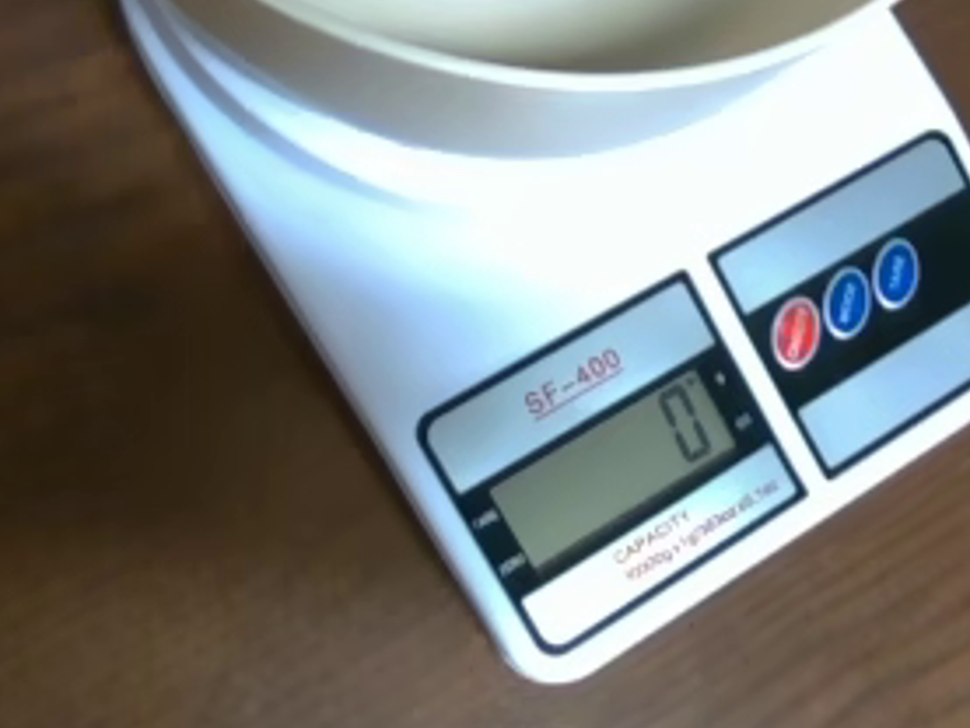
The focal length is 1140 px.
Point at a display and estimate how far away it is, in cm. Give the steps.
Location: (663, 435)
Edges: (513, 529), (715, 409)
Span in the image = √((715 - 513)² + (529 - 409)²) = 235 px
True span ≈ 5.0 cm
Depth = focal length × true span / span in the image = 1140 × 5.0 / 235 = 24.3 cm
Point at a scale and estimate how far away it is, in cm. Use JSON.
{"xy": [663, 330], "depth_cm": 23.8}
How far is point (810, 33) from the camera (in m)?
0.17
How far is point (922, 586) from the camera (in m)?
0.27
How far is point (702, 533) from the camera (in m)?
0.24
